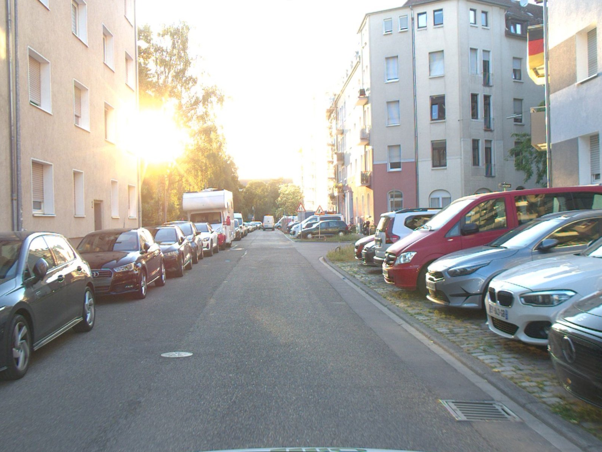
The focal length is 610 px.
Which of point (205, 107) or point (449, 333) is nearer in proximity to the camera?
point (449, 333)

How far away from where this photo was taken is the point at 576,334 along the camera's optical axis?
15.0 ft

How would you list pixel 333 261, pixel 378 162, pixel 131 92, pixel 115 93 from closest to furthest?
pixel 333 261 → pixel 115 93 → pixel 131 92 → pixel 378 162

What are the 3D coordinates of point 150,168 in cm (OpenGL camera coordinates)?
(-954, 347, -3831)

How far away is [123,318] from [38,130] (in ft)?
34.7

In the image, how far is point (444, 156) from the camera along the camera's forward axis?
183ft

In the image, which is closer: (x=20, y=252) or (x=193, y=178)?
(x=20, y=252)

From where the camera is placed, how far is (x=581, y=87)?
56.6 feet

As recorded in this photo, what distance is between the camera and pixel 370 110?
51299 mm

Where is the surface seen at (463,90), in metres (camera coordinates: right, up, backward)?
(12.67, 10.03, -47.62)

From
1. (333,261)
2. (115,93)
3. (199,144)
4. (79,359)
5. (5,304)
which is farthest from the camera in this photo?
(199,144)

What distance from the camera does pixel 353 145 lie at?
6309cm

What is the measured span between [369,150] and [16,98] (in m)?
39.3

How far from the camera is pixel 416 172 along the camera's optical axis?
49429mm

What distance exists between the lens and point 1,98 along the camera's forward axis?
50.3 ft

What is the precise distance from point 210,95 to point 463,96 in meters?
19.6

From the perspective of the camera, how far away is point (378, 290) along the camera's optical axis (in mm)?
12809

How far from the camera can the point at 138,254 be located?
40.3 ft

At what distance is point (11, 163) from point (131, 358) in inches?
442

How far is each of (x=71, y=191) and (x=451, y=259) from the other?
15141mm

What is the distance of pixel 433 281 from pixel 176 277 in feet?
27.3

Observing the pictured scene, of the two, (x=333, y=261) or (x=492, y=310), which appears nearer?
(x=492, y=310)

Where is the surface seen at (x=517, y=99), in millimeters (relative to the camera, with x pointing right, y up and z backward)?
(18077, 10094, -51171)
